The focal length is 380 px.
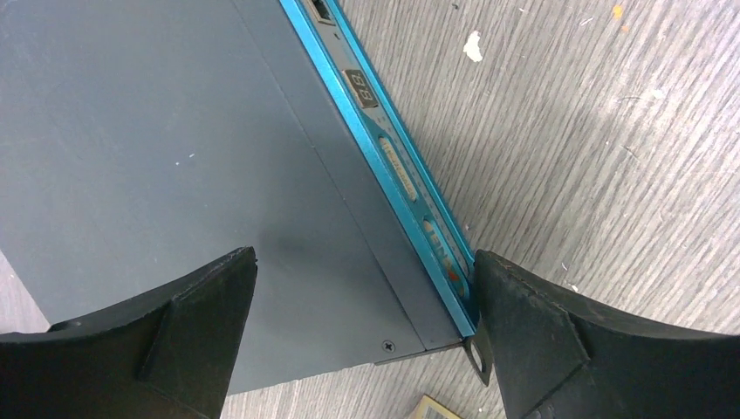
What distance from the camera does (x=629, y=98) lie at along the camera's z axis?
0.414ft

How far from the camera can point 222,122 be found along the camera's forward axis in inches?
5.76

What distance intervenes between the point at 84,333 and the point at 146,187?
129 mm

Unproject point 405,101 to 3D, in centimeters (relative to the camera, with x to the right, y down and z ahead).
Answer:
(1.5, -4.6, 15.8)

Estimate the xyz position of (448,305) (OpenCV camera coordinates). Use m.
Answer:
(0.027, 0.032, 0.131)

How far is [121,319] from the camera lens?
3.02 inches

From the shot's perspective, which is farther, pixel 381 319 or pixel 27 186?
pixel 27 186

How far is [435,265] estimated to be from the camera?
128mm

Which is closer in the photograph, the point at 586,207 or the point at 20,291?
the point at 586,207

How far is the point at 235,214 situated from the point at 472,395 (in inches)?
5.76

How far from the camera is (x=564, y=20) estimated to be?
0.416ft

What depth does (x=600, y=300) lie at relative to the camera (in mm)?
150

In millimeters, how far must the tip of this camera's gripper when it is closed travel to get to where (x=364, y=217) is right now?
23

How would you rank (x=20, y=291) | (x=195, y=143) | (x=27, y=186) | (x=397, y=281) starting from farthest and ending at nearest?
(x=20, y=291)
(x=27, y=186)
(x=195, y=143)
(x=397, y=281)

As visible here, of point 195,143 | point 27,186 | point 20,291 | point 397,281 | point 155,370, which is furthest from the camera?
point 20,291

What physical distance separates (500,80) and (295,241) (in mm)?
100

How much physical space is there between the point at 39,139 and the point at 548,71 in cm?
25.1

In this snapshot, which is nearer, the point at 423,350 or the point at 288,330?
the point at 423,350

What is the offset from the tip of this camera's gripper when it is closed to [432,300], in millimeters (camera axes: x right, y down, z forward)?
(24, 13, -18)

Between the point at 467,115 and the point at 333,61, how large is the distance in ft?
0.187

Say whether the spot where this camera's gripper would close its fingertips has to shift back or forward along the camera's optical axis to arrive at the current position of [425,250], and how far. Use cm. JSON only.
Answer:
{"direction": "back", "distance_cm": 2.2}

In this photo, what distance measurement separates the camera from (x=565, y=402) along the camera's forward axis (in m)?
0.081

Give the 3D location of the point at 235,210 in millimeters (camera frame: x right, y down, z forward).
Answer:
(-56, -1, 158)

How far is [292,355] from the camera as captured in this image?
17.1cm

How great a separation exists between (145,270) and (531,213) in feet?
0.631

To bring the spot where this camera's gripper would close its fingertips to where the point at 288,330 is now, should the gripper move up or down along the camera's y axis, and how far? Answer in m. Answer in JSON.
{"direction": "down", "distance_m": 0.035}

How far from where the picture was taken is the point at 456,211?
0.163 meters
